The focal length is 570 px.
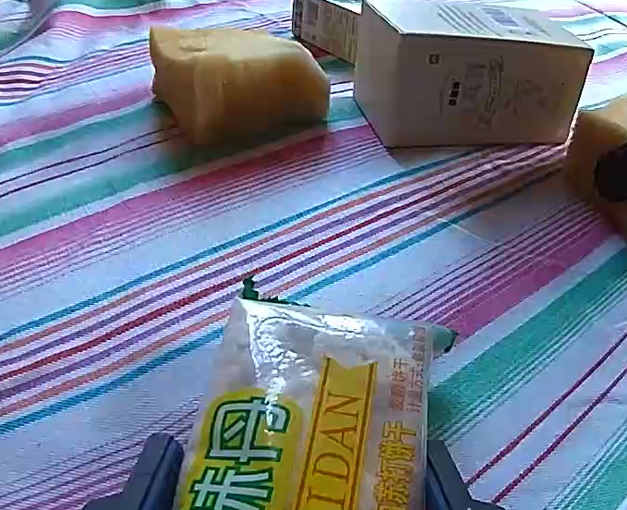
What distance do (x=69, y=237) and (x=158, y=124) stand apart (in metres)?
0.077

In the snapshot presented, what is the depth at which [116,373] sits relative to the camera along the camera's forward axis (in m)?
0.138

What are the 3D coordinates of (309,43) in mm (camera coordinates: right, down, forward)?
(-1, -123, 313)

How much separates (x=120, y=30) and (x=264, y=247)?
214 millimetres

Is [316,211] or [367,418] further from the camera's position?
[316,211]

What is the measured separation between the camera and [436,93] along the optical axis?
0.720 ft

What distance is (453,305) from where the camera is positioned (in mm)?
167

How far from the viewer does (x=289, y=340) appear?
11.6 centimetres

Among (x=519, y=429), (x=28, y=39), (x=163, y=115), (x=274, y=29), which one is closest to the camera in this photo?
(x=519, y=429)

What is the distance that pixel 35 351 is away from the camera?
0.140 metres

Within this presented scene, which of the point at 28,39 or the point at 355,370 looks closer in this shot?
the point at 355,370

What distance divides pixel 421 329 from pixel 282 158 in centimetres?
11.6

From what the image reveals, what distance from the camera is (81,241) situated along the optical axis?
17.5 centimetres

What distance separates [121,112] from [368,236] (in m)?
0.132

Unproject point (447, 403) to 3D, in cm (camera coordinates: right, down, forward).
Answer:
(3.5, 3.8, 13.9)

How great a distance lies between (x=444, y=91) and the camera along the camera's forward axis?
0.220 metres

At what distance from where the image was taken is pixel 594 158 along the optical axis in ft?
0.692

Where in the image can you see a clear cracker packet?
[298,507]
